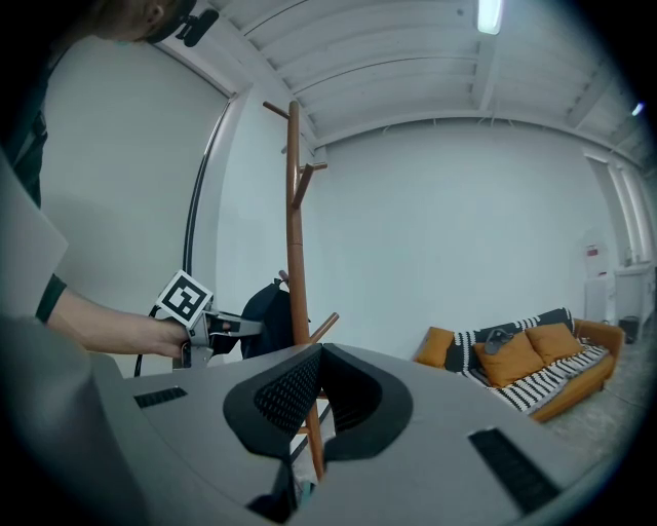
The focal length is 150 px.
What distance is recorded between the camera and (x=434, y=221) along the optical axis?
3.678ft

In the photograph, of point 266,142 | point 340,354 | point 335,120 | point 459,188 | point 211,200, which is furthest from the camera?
point 335,120

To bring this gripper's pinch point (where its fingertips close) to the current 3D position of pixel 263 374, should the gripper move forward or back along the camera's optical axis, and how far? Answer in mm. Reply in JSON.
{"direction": "back", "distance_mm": 46}

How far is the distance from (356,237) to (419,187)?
0.724 metres

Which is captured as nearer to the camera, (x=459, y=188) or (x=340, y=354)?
(x=340, y=354)

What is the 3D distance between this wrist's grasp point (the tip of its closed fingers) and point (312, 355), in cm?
1.8

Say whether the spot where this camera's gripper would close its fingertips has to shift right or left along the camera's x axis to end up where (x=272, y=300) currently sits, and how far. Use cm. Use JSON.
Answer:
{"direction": "left", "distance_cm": 11.0}

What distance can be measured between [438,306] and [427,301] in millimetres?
106

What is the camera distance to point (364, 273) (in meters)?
1.320

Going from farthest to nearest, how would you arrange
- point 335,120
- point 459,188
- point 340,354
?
point 335,120, point 459,188, point 340,354

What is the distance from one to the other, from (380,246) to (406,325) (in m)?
0.706

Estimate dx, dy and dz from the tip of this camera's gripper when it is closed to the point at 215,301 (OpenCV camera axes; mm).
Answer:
(-385, 77, 349)

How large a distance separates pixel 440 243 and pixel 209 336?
1453 mm

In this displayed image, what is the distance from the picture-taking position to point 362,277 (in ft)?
4.341

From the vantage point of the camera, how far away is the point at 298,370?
0.074 m

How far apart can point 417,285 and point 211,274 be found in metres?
1.334

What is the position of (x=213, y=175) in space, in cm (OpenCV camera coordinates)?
(-53.9, -41.1, 56.3)

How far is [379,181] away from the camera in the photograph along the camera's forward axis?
1.310 m

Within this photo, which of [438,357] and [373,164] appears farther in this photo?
[373,164]

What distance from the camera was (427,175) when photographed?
114.1 cm

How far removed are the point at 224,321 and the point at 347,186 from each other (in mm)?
1510

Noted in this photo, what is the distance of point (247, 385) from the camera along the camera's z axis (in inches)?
1.99

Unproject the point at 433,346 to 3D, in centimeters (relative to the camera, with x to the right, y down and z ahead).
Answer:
(75.3, 59.9, 91.7)

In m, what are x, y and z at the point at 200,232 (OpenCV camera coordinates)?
(-0.549, -0.133, 0.546)

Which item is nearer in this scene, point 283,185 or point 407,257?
point 283,185

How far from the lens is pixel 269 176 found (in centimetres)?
78.7

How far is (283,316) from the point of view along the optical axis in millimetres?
313
